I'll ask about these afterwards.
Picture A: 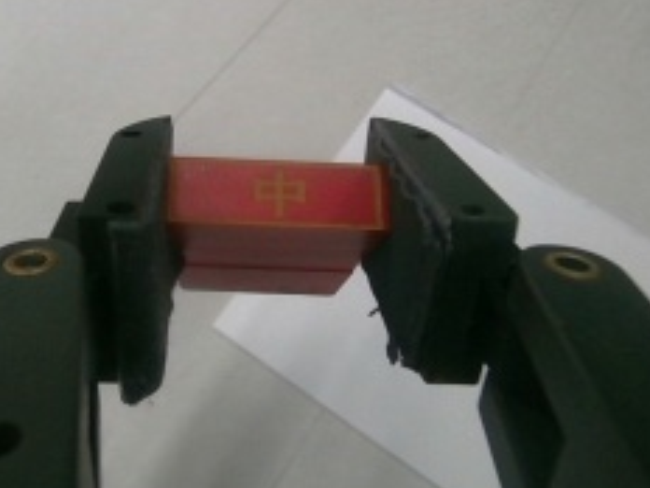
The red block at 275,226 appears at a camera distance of 9.8 cm.
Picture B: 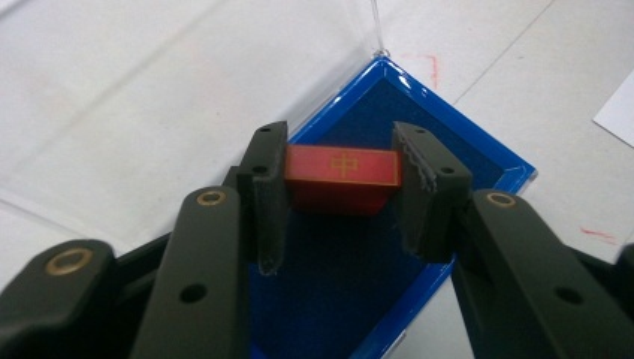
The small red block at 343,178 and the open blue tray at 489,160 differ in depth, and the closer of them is the small red block.
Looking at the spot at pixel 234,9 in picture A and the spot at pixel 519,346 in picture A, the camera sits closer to the spot at pixel 519,346 in picture A.
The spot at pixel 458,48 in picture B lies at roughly 16.8 cm from the camera.
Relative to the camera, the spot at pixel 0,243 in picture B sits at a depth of 14.5 cm.
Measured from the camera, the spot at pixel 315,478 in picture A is 16.7 cm away.
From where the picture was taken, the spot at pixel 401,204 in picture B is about 10.1 cm away.
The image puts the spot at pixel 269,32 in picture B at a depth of 17.6 cm.
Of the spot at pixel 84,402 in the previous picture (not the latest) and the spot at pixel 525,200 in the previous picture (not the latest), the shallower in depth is the spot at pixel 84,402 in the previous picture (not the latest).
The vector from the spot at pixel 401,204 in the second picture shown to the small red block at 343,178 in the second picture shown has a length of 2.0 cm.
